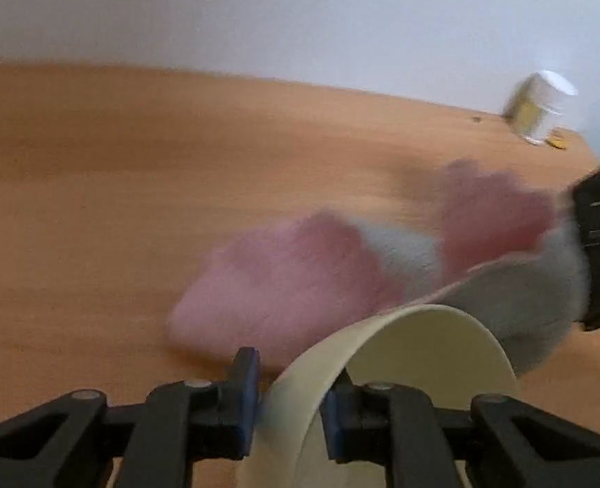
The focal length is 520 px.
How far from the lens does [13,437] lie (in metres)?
0.074

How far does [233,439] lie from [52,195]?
9.51 inches

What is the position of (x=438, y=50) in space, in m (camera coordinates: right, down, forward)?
(0.120, -0.166, 0.421)

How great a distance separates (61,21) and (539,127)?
42.9cm

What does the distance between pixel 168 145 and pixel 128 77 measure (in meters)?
0.082

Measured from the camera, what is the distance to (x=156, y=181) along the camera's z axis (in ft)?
1.034

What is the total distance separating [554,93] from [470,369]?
36.2 centimetres

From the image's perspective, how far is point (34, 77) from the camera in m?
0.345

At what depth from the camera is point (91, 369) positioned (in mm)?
230

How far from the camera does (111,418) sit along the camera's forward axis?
0.293 feet

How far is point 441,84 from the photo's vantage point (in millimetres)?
450

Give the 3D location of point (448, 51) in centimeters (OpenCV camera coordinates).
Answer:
(13.0, -16.7, 42.3)

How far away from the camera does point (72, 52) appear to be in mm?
364

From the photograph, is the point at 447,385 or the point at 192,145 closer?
the point at 447,385

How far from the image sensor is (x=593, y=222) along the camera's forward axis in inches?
5.07

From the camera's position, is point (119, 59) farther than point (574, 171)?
No

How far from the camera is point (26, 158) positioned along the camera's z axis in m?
0.296

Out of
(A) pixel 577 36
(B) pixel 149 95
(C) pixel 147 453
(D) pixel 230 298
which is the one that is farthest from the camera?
(A) pixel 577 36

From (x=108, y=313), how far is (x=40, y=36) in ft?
0.786

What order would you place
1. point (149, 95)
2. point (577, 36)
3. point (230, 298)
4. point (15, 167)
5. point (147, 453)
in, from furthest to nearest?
1. point (577, 36)
2. point (149, 95)
3. point (15, 167)
4. point (230, 298)
5. point (147, 453)

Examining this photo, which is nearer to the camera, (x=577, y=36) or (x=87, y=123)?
(x=87, y=123)

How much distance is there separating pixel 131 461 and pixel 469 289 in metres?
0.129

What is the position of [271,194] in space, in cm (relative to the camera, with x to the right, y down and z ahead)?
(-1.8, -3.1, 33.6)
